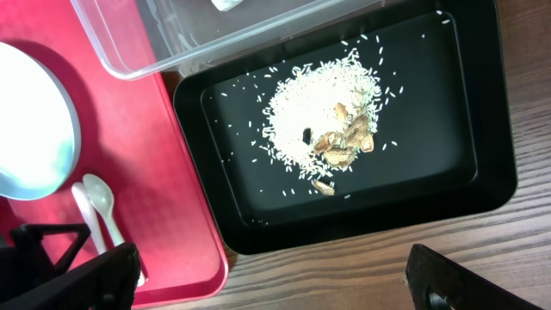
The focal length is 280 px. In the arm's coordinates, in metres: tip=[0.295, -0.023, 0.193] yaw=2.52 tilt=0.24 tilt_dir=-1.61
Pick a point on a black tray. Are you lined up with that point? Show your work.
Black tray: at (442, 176)
Spot straight below the gripper: (299, 145)
Error right in the image ≈ 0.141 m
Error up in the image ≈ -0.027 m
Image right, in the arm's axes = (cos(yaw), sin(yaw)) = (cos(2.52), sin(2.52)) = (-0.813, 0.582)
Image up, in the arm's axes = (-sin(yaw), cos(yaw)) = (-0.582, -0.813)
Move = error right * image right + error up * image up = 0.141 * (-0.813, 0.582) + (-0.027) * (-0.582, -0.813) = (-0.099, 0.104) m
Goal = tip + move = (0.295, -0.023) + (-0.099, 0.104) = (0.196, 0.081) m
Length of the move = sqrt((-0.099)^2 + 0.104^2) = 0.144 m
Lined up (within 0.02 m)? 0.144 >= 0.02, so no
